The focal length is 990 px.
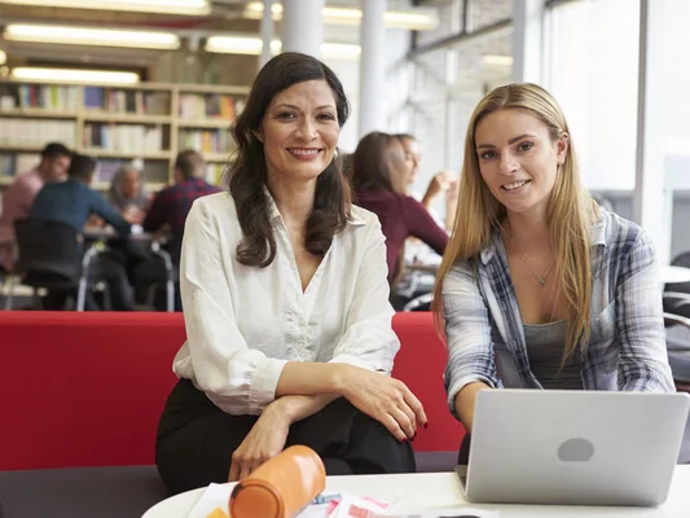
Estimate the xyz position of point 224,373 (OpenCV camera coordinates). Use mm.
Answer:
(-236, 225, 1942)

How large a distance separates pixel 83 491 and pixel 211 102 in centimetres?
884

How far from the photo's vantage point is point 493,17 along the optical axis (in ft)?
29.9

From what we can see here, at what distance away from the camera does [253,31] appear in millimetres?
11165

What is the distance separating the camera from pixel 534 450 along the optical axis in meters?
1.29

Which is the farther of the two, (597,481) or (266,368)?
(266,368)

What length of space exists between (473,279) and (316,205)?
429mm

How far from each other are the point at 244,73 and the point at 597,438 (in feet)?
35.3

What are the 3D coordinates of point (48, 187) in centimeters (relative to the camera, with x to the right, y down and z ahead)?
(-201, -49, 671)

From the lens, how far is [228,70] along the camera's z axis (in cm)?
1196

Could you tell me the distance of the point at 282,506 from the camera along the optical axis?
1166 millimetres

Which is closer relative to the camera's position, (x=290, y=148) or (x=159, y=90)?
(x=290, y=148)

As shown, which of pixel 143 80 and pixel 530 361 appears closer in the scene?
pixel 530 361

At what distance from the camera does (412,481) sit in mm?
1441

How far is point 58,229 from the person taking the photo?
248 inches

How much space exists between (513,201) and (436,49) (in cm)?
847

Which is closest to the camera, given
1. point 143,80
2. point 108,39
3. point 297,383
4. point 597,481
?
point 597,481

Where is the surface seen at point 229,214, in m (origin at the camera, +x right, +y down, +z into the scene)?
(-0.25, -0.10, 2.13)

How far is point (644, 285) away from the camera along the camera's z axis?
1.95 metres

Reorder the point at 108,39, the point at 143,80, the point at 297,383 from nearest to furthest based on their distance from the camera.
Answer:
the point at 297,383 < the point at 108,39 < the point at 143,80

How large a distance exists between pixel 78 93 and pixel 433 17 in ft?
12.5

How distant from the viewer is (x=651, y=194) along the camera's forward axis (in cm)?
552

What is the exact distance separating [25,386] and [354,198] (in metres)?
0.90
